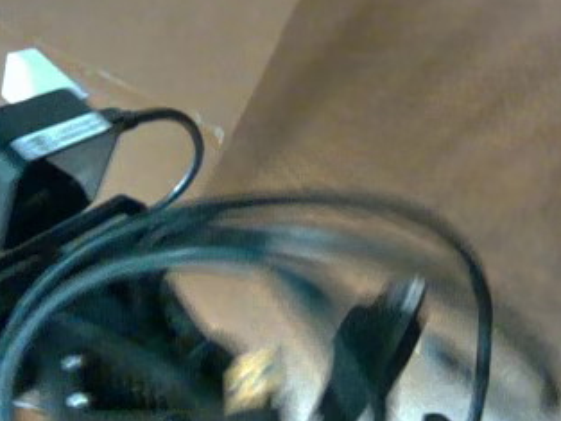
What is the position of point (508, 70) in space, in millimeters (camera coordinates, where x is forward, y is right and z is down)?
(361, 142, -87)

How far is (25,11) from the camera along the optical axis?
81.1 cm

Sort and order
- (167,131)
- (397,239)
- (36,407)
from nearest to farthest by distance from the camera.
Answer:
(36,407) → (397,239) → (167,131)

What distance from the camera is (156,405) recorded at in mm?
215

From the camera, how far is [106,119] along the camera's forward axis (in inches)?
7.94

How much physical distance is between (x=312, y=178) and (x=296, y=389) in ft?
0.714

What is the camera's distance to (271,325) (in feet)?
1.695

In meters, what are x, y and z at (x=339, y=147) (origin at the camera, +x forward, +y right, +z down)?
(0.541, 0.055, -0.057)

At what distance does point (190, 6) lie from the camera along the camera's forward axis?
864 millimetres

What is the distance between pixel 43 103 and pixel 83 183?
1.32 inches

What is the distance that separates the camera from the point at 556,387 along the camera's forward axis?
0.237m

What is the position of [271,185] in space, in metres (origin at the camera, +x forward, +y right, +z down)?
(0.669, -0.009, -0.028)

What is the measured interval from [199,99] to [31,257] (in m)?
0.701

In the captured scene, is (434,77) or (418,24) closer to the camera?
(434,77)

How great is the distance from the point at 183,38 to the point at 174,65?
0.041 m

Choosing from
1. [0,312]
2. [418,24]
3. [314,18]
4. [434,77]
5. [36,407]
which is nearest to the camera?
[0,312]

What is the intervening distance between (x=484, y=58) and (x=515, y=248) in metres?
0.156

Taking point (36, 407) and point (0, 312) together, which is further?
point (36, 407)

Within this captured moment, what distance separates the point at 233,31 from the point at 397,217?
0.573 meters

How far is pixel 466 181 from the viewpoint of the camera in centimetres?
35.1

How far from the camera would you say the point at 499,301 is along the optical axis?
0.939ft

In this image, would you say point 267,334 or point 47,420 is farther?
point 267,334

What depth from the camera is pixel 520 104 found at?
1.102 ft
